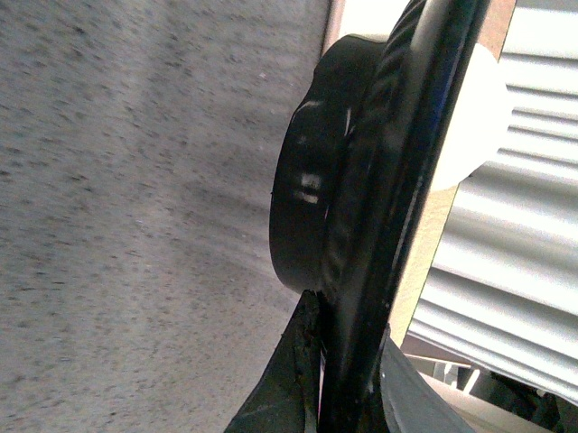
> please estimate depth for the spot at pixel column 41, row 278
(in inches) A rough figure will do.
5
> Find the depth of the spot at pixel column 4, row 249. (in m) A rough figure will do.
0.11
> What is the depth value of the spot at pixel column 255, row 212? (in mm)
260
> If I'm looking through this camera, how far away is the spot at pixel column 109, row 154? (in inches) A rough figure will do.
5
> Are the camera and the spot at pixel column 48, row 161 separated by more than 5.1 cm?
Yes.
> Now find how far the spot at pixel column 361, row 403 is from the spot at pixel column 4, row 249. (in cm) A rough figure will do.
11
